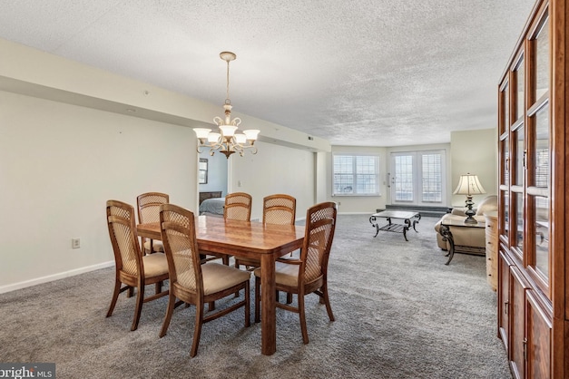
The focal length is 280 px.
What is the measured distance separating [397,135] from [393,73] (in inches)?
178

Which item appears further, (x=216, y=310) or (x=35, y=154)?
(x=35, y=154)

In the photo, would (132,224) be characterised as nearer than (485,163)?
Yes

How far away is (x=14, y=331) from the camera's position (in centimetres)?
218

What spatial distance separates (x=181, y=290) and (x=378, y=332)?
154cm

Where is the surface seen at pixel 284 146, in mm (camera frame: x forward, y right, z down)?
(7584, -4, -1160)

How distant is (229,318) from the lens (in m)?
2.41

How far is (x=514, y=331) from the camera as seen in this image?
1595mm

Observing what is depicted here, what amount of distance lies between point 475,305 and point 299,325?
1.71 meters

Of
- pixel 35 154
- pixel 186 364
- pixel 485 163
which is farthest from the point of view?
pixel 485 163

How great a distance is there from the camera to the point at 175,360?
1837mm

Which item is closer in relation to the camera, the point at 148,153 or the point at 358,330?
the point at 358,330

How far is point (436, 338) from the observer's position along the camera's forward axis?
6.88 feet

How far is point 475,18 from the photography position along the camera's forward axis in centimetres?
226

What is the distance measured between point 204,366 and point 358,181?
873 cm

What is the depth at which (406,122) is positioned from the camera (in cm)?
604

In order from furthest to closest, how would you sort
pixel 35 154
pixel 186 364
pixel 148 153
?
pixel 148 153, pixel 35 154, pixel 186 364

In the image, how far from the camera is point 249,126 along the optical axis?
5475 millimetres

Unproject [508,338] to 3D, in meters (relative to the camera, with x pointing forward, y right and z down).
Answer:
(1.72, 1.36, 0.91)

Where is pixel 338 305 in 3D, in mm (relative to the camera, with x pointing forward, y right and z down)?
(2649, 511, 1088)

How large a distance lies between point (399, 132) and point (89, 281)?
6.98 meters

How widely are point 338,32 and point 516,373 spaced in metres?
2.64

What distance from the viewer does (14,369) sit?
5.75 feet
